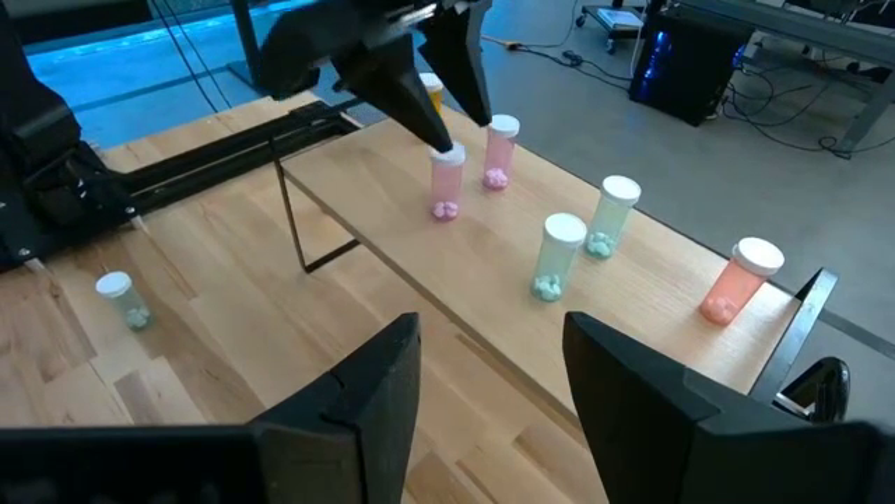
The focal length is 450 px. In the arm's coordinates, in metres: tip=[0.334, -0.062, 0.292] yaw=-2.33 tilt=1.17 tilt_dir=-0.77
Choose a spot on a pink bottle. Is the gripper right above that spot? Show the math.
Pink bottle: at (448, 184)
Going straight down, the gripper lands: below the image
Gap right in the image ≈ -0.016 m
Gap up in the image ≈ 0.227 m
Image right, in the arm's axes = (cos(yaw), sin(yaw)) = (cos(-2.33), sin(-2.33)) = (-0.688, -0.725)
Image up, in the arm's axes = (-sin(yaw), cos(yaw)) = (0.725, -0.688)
Move = gap right × image right + gap up × image up = -0.016 × (-0.688, -0.725) + 0.227 × (0.725, -0.688) = (0.176, -0.145) m
Goal = tip + move = (0.334, -0.062) + (0.176, -0.145) = (0.510, -0.207) m
Distance to move = √(0.176² + (-0.145)²) = 0.228 m
Lined up (within 0.02 m)? 0.228 ≥ 0.02, so no
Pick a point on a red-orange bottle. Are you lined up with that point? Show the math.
Red-orange bottle: at (737, 282)
Going straight down, the gripper lands: below the image
Gap right in the image ≈ 0.172 m
Gap up in the image ≈ 0.130 m
Image right, in the arm's axes = (cos(yaw), sin(yaw)) = (cos(-2.33), sin(-2.33)) = (-0.688, -0.725)
Image up, in the arm's axes = (-sin(yaw), cos(yaw)) = (0.725, -0.688)
Move = gap right × image right + gap up × image up = 0.172 × (-0.688, -0.725) + 0.130 × (0.725, -0.688) = (-0.024, -0.214) m
Goal = tip + move = (0.334, -0.062) + (-0.024, -0.214) = (0.310, -0.276) m
Distance to move = √((-0.024)² + (-0.214)²) = 0.215 m
Lined up (within 0.02 m)? 0.215 ≥ 0.02, so no
